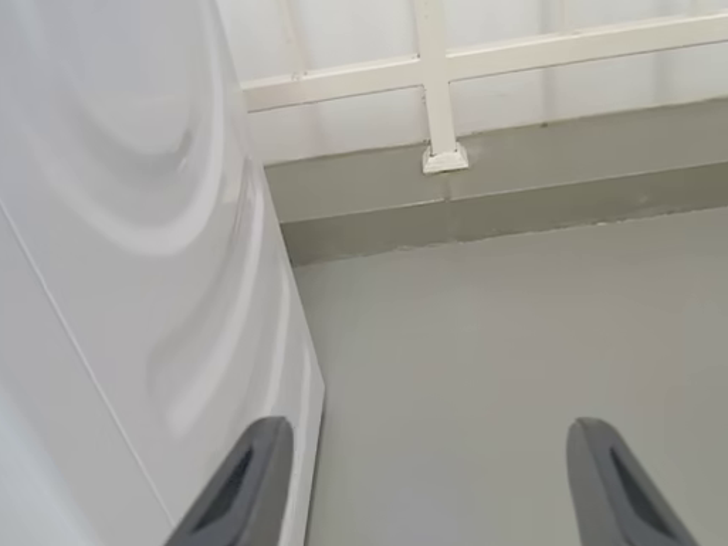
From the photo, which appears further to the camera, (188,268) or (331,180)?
(331,180)

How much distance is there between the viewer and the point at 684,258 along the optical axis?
2.804 ft

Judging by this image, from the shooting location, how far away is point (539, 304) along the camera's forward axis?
0.834 metres

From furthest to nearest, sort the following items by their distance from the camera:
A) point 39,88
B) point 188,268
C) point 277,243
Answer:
point 277,243 > point 188,268 > point 39,88

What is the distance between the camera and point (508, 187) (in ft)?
3.185

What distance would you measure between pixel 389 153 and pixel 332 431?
52.9cm

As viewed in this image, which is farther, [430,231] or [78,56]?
[430,231]

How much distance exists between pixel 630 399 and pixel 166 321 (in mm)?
480

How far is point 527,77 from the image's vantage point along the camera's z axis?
3.568ft

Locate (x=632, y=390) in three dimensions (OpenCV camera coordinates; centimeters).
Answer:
(27.1, 11.9, 68.3)

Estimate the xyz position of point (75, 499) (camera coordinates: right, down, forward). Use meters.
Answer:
(-0.118, 0.093, 0.286)

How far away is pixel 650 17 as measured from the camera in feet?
3.253

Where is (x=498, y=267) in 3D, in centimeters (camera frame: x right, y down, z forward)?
(17.9, -0.7, 92.1)

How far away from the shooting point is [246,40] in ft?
3.320

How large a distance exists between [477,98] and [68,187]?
34.82 inches

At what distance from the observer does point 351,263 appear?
3.310 ft

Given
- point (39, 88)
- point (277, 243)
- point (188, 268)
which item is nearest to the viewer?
point (39, 88)

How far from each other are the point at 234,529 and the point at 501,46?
0.953 m

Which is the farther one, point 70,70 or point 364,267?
point 364,267

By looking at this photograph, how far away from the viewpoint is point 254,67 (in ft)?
3.380

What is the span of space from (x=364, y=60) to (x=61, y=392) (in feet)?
2.700

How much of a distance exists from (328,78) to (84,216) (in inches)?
27.56

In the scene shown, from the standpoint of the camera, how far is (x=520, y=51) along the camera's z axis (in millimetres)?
949
